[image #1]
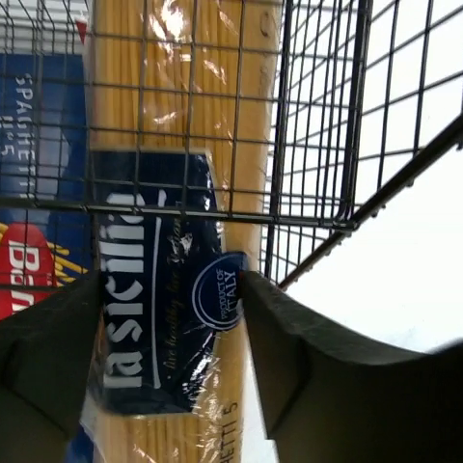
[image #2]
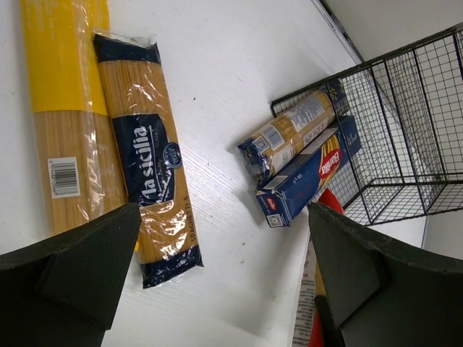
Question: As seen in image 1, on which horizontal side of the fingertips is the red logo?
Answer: Left.

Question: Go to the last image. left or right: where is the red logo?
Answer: Right.

